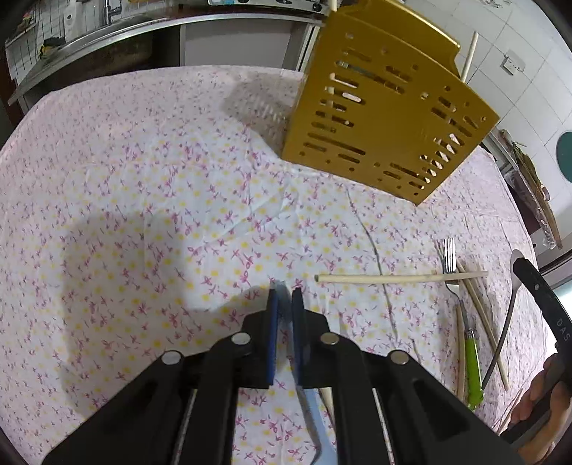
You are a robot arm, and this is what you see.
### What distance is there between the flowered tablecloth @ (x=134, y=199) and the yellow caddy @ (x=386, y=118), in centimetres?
19.1 cm

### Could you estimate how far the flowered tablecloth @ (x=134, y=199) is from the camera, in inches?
5.4 in

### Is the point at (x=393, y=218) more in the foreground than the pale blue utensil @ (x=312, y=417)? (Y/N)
N

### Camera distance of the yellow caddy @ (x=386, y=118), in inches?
5.4 in

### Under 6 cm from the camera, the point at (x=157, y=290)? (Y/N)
N

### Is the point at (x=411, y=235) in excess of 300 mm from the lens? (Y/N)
N

